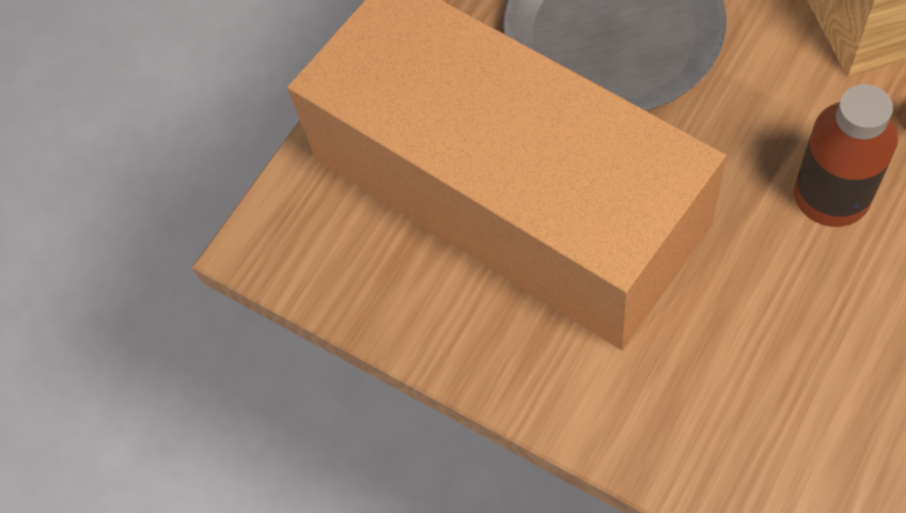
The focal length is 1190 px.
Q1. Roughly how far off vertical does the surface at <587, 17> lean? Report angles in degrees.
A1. 90 degrees

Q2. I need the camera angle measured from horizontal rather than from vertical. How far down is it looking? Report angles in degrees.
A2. 64 degrees

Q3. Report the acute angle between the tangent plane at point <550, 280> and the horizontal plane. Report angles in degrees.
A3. 90 degrees

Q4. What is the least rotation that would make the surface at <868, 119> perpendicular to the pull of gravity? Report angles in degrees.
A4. 0 degrees

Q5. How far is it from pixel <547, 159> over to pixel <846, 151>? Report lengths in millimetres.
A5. 179 millimetres

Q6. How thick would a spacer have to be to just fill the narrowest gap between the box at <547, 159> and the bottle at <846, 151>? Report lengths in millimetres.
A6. 58 millimetres

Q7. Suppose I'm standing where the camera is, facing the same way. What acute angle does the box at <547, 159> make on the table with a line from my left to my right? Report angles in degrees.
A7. 37 degrees

